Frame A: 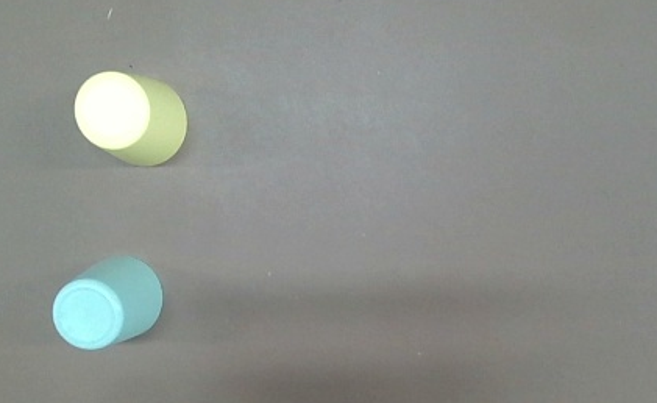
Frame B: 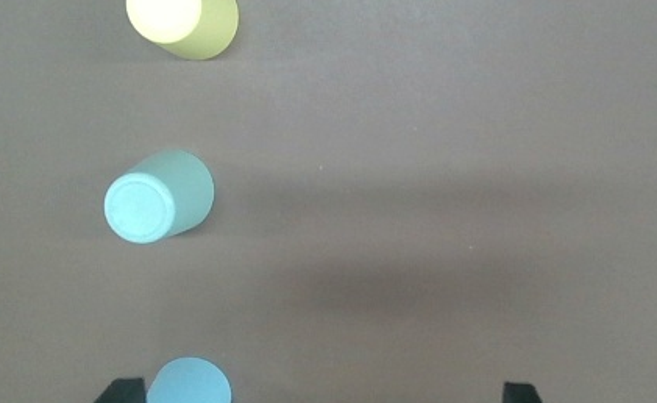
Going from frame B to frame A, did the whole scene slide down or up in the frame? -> Down.
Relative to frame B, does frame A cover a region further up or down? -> Up.
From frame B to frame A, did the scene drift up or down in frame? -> Down.
